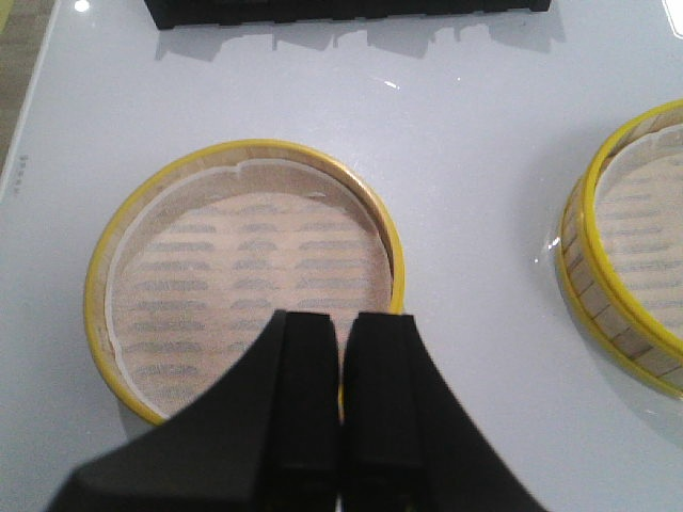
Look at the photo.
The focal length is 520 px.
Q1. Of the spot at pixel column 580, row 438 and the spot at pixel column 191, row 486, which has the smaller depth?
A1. spot at pixel column 191, row 486

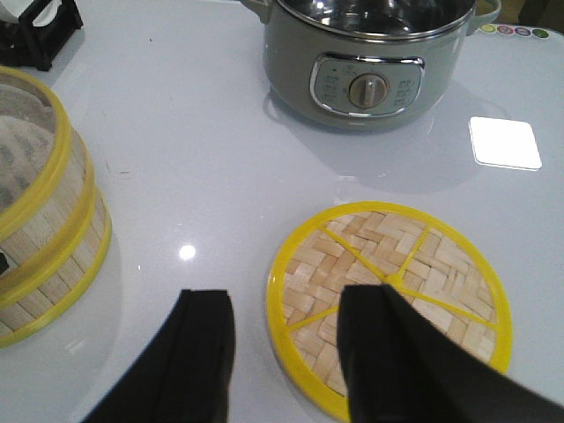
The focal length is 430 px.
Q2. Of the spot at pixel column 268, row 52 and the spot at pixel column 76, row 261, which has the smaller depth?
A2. spot at pixel column 76, row 261

